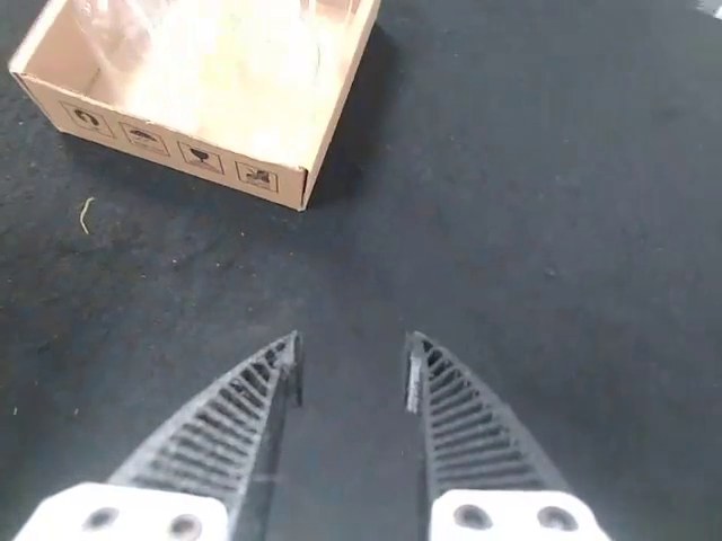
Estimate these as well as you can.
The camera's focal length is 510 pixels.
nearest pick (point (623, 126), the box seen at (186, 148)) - The box seen at (186, 148).
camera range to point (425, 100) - 32 centimeters.
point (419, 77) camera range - 32 centimeters.
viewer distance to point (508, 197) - 31 centimeters.
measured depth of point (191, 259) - 28 centimeters.
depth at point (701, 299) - 31 centimeters.
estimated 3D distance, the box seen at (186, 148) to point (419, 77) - 15 centimeters.
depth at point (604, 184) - 32 centimeters.
